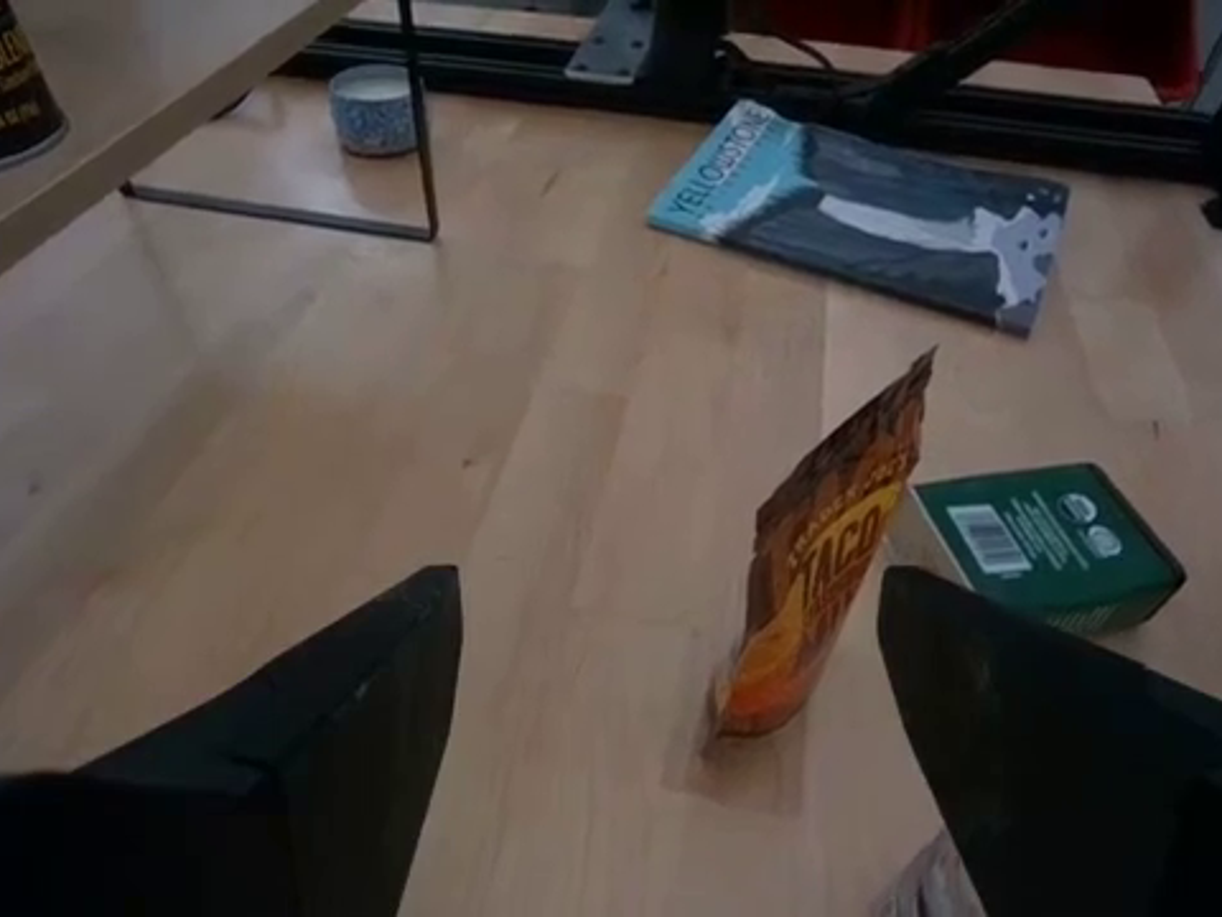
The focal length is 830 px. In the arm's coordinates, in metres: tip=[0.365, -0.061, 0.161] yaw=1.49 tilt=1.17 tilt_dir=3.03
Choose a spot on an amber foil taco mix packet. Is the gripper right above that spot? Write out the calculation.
Amber foil taco mix packet: at (828, 510)
Spot straight below the gripper: below the picture
Gap right in the picture: about 0.049 m
Gap up in the picture: about 0.072 m
Picture right, in the arm's axes = (cos(yaw), sin(yaw)) = (cos(1.49), sin(1.49)) = (0.081, 0.997)
Picture up, in the arm's axes = (-sin(yaw), cos(yaw)) = (-0.997, 0.081)
Move = gap right * picture right + gap up * picture up = 0.049 * (0.081, 0.997) + 0.072 * (-0.997, 0.081) = (-0.068, 0.055) m
Target = tip + move = (0.365, -0.061) + (-0.068, 0.055) = (0.297, -0.006) m
Length of the move = sqrt((-0.068)^2 + 0.055^2) = 0.087 m
Lined up (within 0.02 m)? 0.087 >= 0.02, so no
